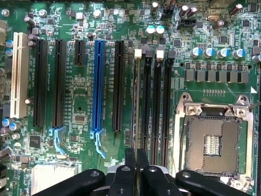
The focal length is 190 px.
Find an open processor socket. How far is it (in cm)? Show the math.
Location: (214, 140)
Edges: (174, 140), (252, 143)
Size in pixels = √((252 − 174)² + (143 − 140)²) = 78 px
Real size ≈ 7.7 cm
Distance from the camera = focal length × real size / size in pixels = 190 × 7.7 / 78 = 18.8 cm
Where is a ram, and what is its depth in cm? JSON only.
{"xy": [136, 105], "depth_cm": 19.4}
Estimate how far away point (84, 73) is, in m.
0.199
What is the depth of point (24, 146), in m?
0.202
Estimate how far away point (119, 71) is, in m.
0.191
